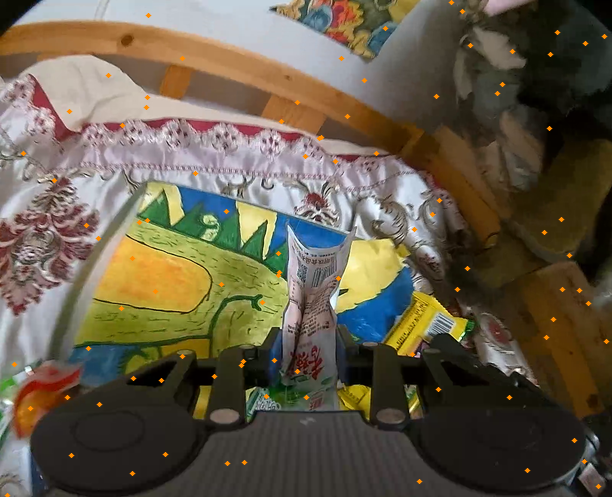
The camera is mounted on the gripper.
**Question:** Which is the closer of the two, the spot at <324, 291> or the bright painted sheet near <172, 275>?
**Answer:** The spot at <324, 291>

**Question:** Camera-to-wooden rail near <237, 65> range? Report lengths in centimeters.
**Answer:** 37.7 centimetres

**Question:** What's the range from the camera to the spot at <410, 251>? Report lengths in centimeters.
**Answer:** 39.6 centimetres

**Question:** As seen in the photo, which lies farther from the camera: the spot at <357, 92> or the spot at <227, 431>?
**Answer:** The spot at <357, 92>

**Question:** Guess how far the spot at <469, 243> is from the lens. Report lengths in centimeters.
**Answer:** 44.6 centimetres

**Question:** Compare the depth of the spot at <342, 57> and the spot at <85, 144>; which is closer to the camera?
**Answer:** The spot at <85, 144>

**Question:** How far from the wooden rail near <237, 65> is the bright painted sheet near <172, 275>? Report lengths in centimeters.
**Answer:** 36.0 centimetres

